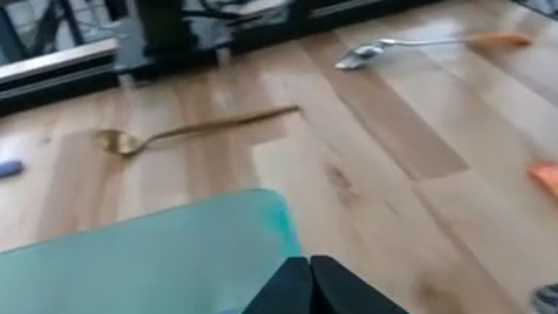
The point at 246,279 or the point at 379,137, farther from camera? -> The point at 379,137.
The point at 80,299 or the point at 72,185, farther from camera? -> The point at 72,185.
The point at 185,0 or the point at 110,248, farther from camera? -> The point at 185,0.
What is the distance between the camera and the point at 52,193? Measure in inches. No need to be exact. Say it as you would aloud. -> Seventeen inches.
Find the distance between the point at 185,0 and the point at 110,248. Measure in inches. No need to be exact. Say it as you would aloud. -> Fifteen inches.
